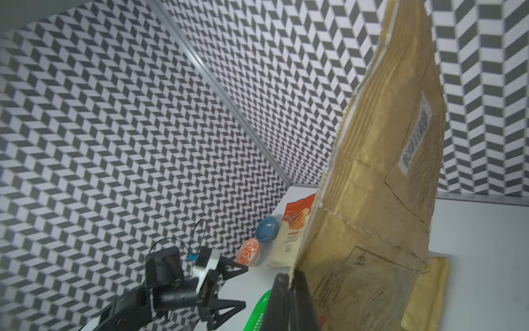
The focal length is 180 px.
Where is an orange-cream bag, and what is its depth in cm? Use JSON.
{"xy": [287, 242], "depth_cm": 66.8}
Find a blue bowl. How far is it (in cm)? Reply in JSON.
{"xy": [267, 230], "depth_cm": 77.7}
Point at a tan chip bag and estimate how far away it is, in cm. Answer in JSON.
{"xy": [362, 255], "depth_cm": 10.1}
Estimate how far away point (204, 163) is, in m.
0.78
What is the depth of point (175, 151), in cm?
71.0
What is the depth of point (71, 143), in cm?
54.3
